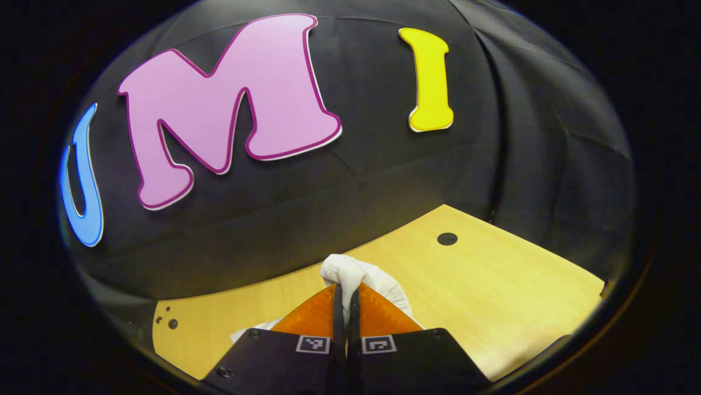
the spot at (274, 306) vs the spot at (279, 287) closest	the spot at (274, 306)
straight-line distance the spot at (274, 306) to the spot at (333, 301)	36 cm
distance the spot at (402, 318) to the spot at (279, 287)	43 cm
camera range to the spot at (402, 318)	8 cm
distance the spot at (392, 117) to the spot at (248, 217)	34 cm
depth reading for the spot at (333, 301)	10 cm
